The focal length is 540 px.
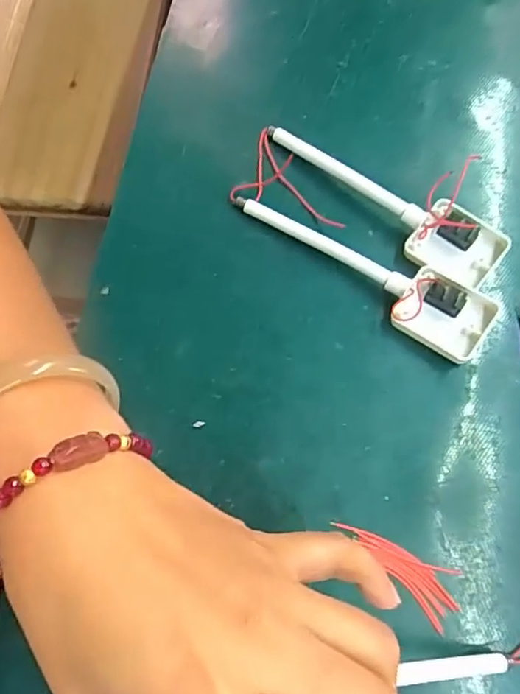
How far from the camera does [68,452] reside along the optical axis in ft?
0.555

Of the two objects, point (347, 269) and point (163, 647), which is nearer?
point (163, 647)

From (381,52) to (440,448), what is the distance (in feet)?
0.834

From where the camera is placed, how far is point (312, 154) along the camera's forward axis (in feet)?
1.035

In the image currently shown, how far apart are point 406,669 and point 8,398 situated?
192 mm

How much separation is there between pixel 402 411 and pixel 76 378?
6.68 inches

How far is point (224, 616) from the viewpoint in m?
0.152

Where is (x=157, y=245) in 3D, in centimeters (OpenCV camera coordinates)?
(-5.9, -5.8, 31.1)

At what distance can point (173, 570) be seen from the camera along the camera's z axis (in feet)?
0.522

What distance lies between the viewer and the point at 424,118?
34.0 centimetres

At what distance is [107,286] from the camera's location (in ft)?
0.990

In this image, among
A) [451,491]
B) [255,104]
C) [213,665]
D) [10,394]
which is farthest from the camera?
[255,104]

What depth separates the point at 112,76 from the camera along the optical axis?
60.0 centimetres

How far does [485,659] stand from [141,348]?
0.727 feet

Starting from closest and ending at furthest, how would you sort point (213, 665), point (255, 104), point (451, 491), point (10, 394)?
point (213, 665)
point (10, 394)
point (451, 491)
point (255, 104)

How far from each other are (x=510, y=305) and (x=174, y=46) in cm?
26.5

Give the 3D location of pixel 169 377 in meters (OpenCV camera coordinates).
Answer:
(-0.049, 0.016, 0.290)

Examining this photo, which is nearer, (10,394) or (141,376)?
(10,394)

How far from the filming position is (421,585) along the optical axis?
10.15 inches

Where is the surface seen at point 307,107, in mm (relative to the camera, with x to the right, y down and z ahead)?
(30, -151, 340)

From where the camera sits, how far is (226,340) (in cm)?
29.7

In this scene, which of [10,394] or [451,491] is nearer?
[10,394]

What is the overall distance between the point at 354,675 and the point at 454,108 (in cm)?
31.7
